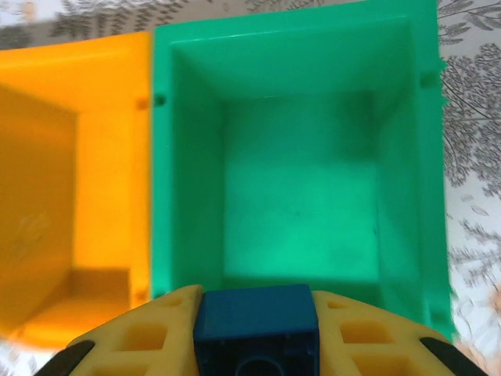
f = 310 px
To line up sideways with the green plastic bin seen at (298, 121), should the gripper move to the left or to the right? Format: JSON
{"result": "right"}

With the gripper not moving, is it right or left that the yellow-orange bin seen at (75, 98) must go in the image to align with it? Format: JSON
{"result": "right"}

